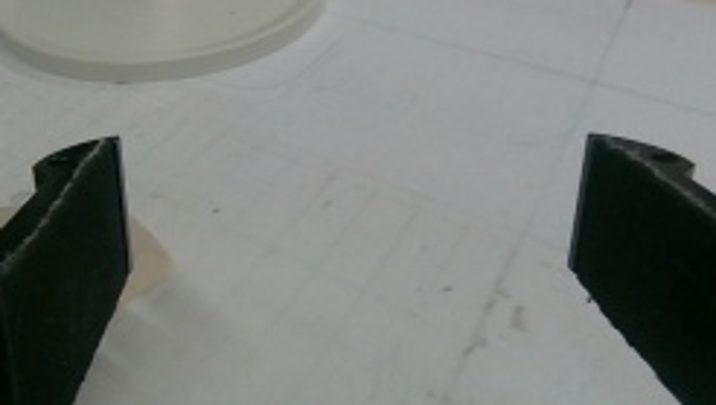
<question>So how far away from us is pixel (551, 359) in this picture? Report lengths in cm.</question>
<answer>21.3 cm</answer>
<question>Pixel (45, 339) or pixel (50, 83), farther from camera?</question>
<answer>pixel (50, 83)</answer>
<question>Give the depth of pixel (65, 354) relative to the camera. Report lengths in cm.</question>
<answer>7.6 cm</answer>
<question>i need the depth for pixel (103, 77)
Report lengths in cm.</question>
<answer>31.2 cm</answer>
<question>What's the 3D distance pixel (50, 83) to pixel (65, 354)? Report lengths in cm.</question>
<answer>27.8 cm</answer>
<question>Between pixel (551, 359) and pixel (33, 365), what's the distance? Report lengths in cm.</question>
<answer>17.6 cm</answer>
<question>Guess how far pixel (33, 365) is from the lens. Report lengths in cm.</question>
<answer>6.9 cm</answer>
